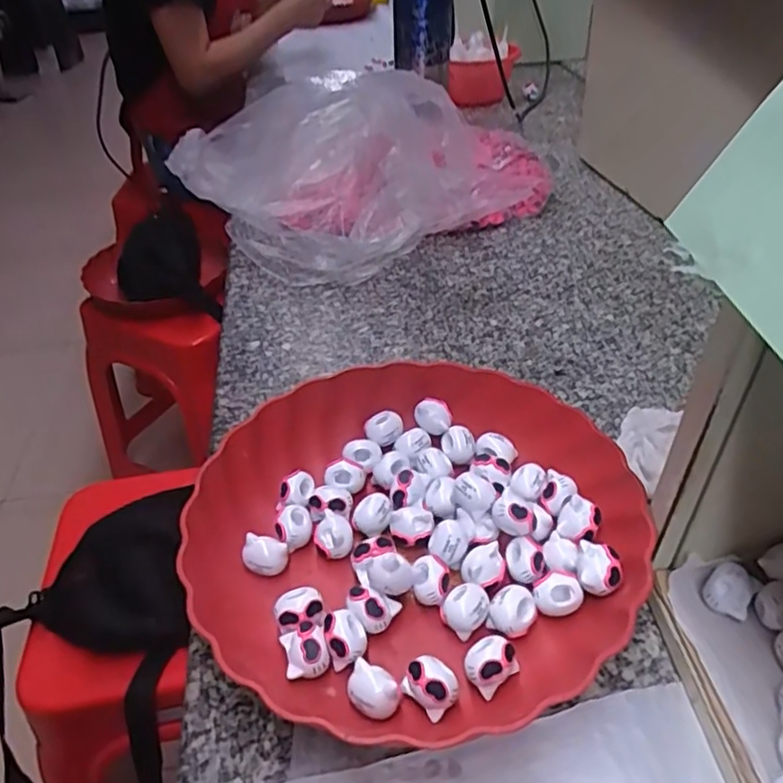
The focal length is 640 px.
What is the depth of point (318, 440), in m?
0.345
